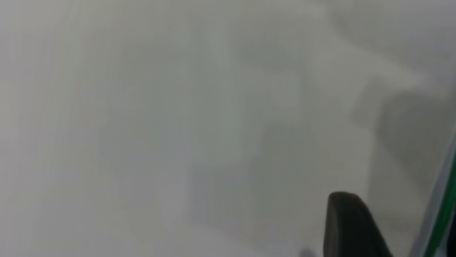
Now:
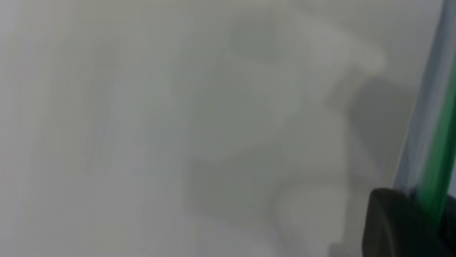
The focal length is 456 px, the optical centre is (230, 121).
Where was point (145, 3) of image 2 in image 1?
[163, 8]
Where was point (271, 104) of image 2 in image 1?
[283, 111]
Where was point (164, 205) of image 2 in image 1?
[174, 206]
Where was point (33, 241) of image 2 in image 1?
[42, 236]
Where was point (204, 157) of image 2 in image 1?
[215, 160]
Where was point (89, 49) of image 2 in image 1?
[106, 51]
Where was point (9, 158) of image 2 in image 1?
[21, 153]
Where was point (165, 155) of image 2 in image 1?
[176, 157]
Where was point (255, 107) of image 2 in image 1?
[267, 114]
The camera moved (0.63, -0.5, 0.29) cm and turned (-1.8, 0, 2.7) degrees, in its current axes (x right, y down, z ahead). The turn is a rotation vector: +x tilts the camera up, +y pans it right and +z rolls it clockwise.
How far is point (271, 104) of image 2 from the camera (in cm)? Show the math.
Same point in image 1: (283, 111)
Lens distortion: small
Corrected for the turn = (283, 111) rotated by (1.8, 0, -2.7) degrees = (282, 94)
Parallax in x = 282 − 271 = 11 px
Pixels from centre = 282 − 230 = 52 px
Depth = (focal length × move right − pixels from centre × move ahead) / parallax = (456 × 0.63 − 52 × 0.29) / 11 = (287.28 − 15.08) / 11 = 272.2 / 11 = 24.7 cm
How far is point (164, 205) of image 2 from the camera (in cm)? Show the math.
Same point in image 1: (174, 206)
Lens distortion: small
Corrected for the turn = (174, 206) rotated by (1.8, 0, -2.7) degrees = (178, 194)
Parallax in x = 178 − 164 = 14 px
Pixels from centre = 178 − 230 = -52 px
Depth = (focal length × move right − pixels from centre × move ahead) / parallax = (456 × 0.63 − (-52) × 0.29) / 14 = (287.28 − (-15.08)) / 14 = 302.36 / 14 = 21.6 cm
